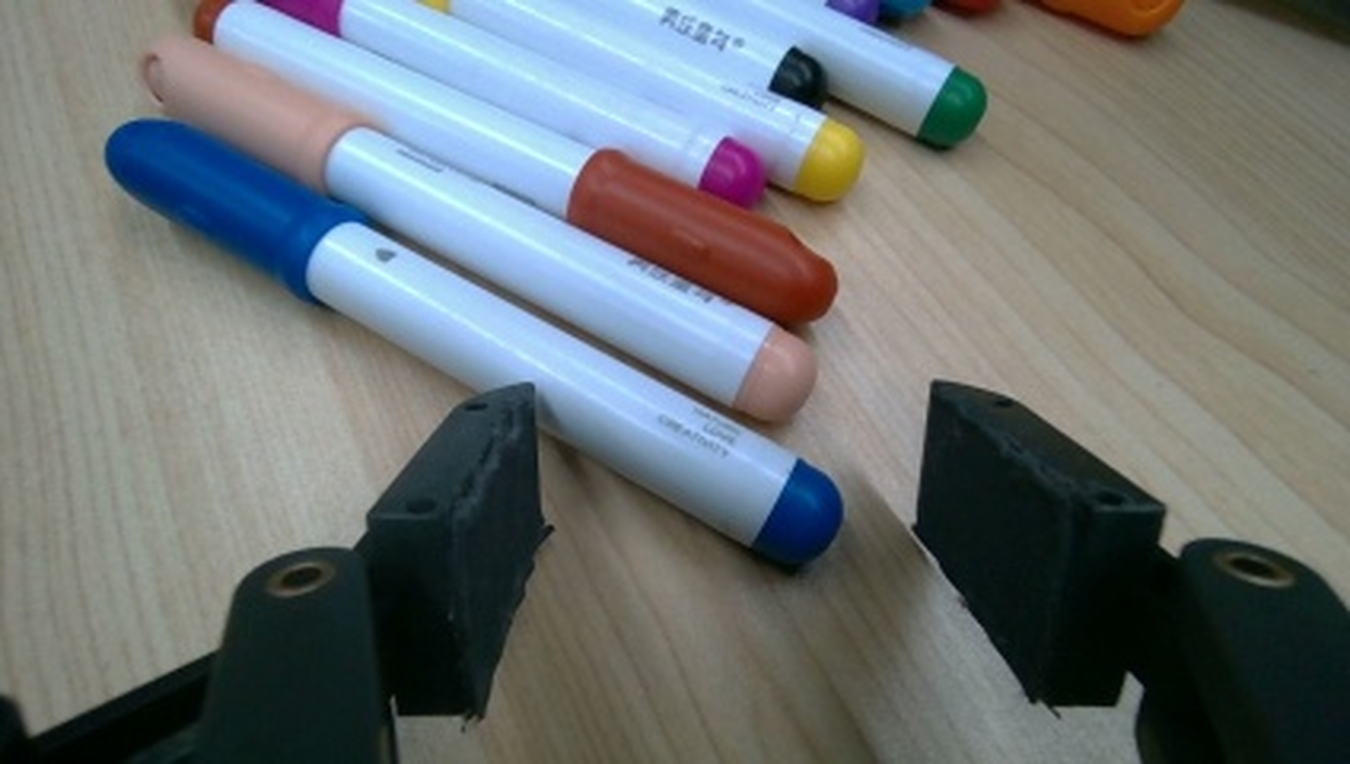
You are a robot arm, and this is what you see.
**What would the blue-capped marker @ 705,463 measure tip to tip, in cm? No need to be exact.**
I'd guess 13 centimeters.

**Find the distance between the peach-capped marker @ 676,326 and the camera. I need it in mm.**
Looks like 109 millimeters.

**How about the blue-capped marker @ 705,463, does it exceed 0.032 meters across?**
No.

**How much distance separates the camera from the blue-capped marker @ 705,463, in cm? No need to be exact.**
It's 10 centimeters away.

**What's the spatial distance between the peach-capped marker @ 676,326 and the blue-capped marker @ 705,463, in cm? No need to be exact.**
approx 2 centimeters

